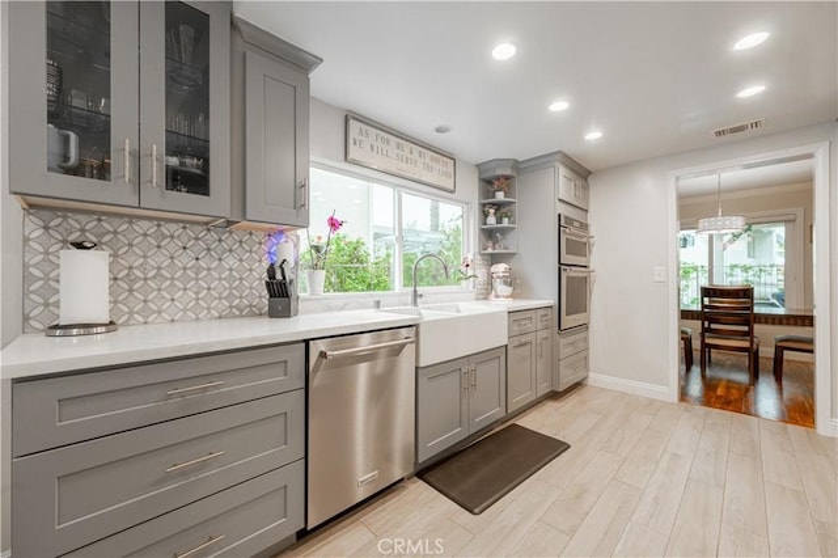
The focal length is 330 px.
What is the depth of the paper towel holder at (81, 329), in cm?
124.0
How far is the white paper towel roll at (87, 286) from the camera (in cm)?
127.4
